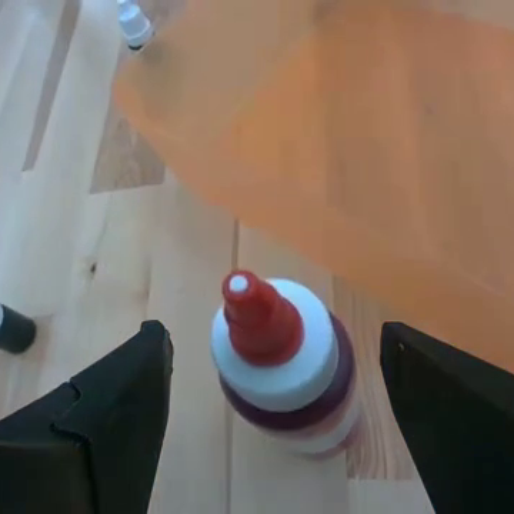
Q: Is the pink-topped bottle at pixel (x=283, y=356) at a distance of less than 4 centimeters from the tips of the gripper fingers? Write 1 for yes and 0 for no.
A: 1
